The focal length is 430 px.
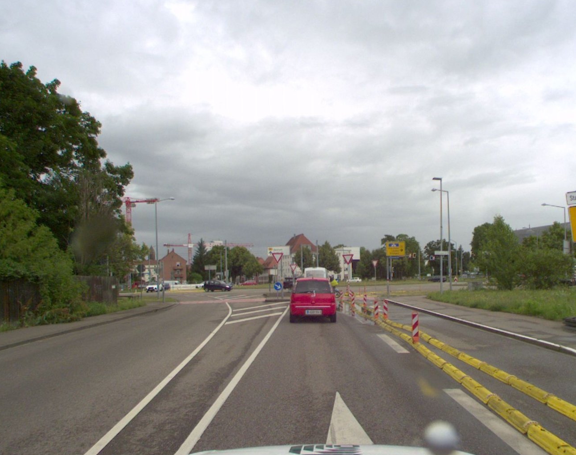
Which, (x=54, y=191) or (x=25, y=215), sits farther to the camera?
(x=54, y=191)

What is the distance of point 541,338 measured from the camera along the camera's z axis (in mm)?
9157

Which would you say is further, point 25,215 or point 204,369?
point 25,215

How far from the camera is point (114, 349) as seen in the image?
34.2 ft

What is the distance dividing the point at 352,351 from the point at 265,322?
276 inches

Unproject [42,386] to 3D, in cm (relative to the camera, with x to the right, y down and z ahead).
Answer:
(-375, 244, 670)

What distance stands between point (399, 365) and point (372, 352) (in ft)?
5.34

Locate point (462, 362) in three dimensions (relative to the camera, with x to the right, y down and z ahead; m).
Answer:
(3.17, 2.40, 7.34)

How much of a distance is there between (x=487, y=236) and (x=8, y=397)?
33623mm

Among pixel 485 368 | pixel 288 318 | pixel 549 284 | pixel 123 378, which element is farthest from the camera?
pixel 549 284

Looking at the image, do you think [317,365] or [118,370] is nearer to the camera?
[317,365]

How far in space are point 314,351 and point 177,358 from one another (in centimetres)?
281

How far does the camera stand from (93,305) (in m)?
22.1

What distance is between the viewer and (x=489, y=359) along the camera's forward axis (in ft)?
24.1

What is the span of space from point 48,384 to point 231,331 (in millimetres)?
6467

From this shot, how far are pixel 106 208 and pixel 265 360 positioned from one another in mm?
22532

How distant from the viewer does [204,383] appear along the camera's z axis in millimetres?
6275

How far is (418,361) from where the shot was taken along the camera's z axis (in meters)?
7.32

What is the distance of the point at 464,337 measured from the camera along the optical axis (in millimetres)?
10275

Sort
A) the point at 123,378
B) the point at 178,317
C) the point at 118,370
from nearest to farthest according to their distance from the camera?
the point at 123,378
the point at 118,370
the point at 178,317

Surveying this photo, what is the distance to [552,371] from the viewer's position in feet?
20.7

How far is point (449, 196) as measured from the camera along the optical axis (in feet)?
135

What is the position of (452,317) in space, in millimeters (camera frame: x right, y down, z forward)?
(6020, 3255, 15059)
